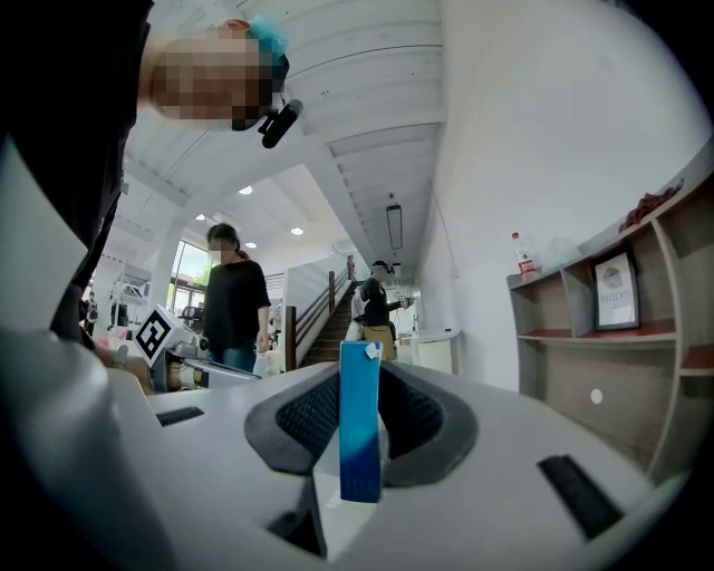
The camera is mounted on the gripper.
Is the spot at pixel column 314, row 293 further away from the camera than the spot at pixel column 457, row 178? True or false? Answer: true
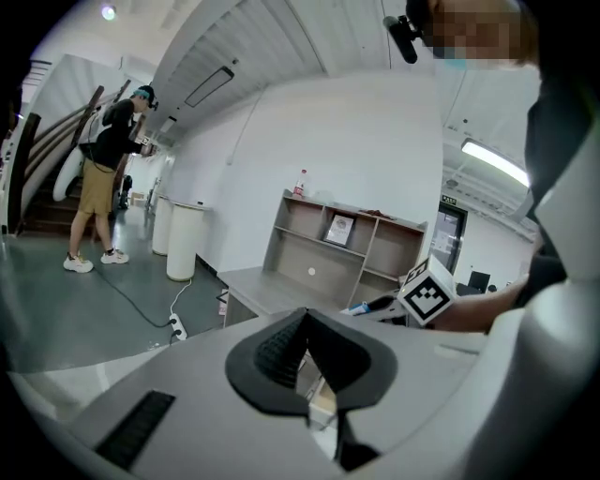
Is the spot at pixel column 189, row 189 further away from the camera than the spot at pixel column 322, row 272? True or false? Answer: true
